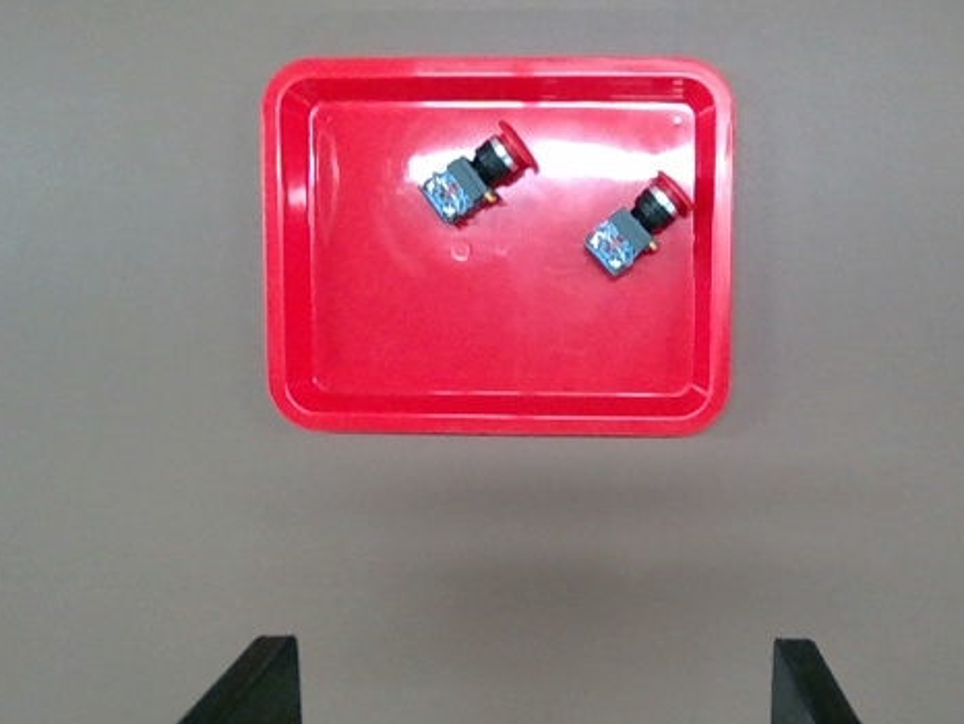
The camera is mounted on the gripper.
> How far back from the lens is the red tray @ (410, 323) in mm? Format: JSON
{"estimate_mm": 598}
> What would you say the width of the red tray @ (410, 323) is in mm? Format: JSON
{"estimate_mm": 328}
